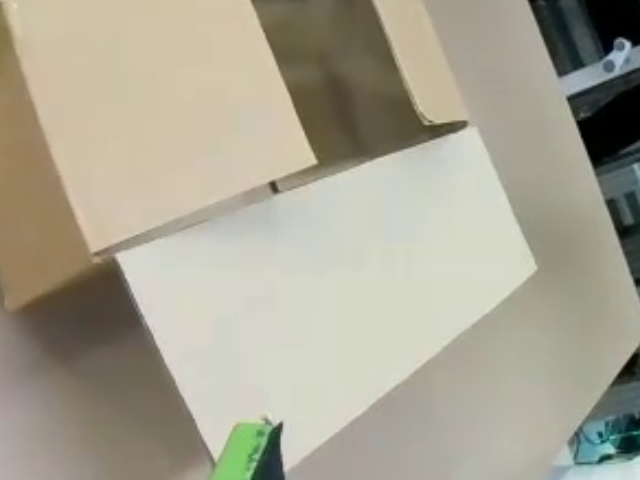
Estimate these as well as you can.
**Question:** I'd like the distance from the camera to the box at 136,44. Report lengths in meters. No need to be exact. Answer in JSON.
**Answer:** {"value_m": 0.36}

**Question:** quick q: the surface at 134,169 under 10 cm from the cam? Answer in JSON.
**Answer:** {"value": false}

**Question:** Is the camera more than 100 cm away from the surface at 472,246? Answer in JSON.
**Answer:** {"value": false}

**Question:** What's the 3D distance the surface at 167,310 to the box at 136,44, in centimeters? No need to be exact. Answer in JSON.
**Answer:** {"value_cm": 12}

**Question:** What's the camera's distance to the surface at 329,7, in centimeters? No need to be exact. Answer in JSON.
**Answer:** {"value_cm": 64}

